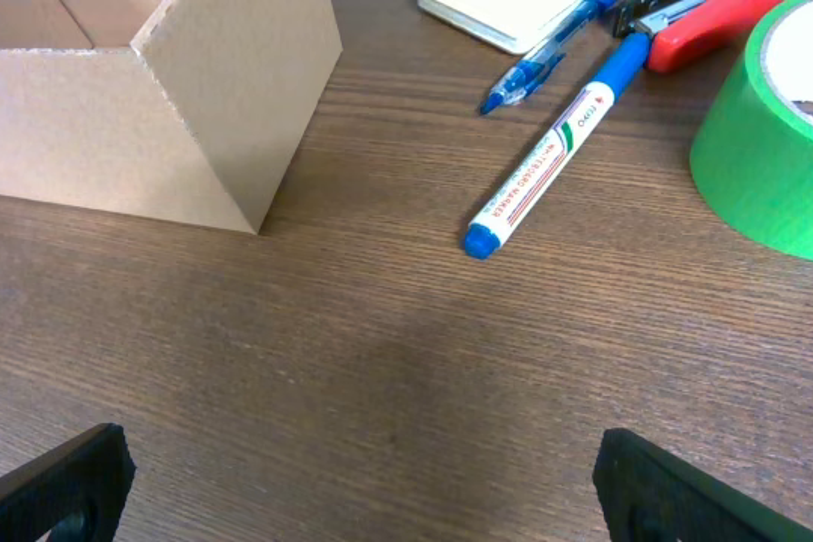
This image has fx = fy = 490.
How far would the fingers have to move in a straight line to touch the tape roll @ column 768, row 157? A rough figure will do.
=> 17 centimetres
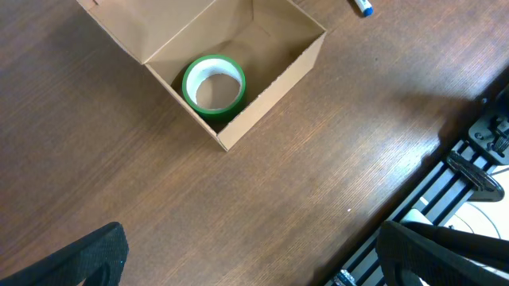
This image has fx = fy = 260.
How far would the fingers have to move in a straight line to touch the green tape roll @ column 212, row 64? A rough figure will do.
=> 33 centimetres
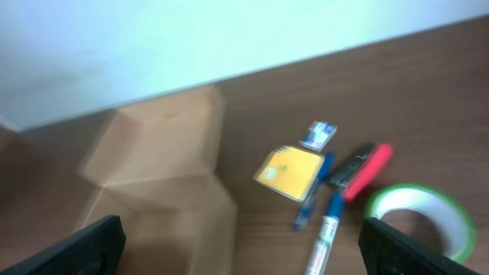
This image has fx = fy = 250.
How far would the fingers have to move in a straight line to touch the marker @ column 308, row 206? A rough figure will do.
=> 28 centimetres
